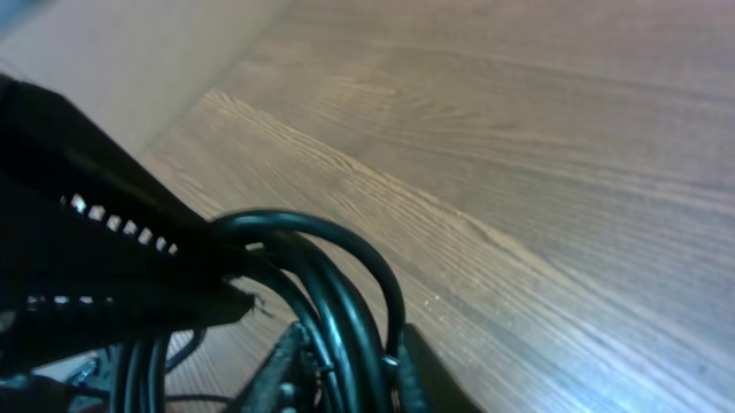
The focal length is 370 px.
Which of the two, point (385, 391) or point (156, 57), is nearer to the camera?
point (385, 391)

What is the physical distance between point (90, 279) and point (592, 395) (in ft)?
0.976

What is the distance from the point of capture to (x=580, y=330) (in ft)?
0.902

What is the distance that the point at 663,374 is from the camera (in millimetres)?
242

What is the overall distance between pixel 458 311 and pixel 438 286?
0.030 meters

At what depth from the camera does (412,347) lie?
7.8cm

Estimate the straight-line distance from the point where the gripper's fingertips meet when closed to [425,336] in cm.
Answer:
24.6

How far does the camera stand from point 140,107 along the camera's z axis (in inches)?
29.31

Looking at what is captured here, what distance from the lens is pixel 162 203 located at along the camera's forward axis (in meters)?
0.105

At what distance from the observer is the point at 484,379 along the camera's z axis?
11.20 inches

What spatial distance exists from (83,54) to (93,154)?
75.2 centimetres

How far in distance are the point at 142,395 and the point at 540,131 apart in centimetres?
39.6

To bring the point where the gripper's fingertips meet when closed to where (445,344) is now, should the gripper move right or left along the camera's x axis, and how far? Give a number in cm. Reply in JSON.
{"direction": "right", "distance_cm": 6.7}

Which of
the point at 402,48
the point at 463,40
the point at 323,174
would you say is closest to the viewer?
the point at 323,174

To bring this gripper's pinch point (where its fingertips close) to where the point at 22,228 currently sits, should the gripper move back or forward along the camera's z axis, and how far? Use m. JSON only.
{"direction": "back", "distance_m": 0.023}

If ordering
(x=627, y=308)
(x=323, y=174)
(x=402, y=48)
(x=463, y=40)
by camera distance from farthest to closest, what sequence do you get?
(x=402, y=48)
(x=463, y=40)
(x=323, y=174)
(x=627, y=308)

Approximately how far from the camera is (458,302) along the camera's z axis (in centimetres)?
32.5

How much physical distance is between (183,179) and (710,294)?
26.95 inches

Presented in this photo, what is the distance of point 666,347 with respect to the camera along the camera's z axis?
24.9 centimetres

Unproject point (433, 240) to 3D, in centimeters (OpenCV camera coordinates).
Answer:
(6.8, 3.6, 37.0)

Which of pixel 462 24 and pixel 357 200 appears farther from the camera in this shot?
pixel 462 24

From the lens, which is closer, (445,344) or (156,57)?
(445,344)

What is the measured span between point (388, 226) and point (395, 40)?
1.165 feet

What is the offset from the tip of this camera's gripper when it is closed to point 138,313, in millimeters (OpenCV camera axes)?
(-63, -4, 8)

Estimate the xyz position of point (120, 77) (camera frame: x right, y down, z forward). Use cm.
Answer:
(-46.5, -24.2, 70.3)

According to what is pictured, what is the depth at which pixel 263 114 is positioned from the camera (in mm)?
651

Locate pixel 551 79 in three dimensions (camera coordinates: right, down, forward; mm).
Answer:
(212, -142, 420)
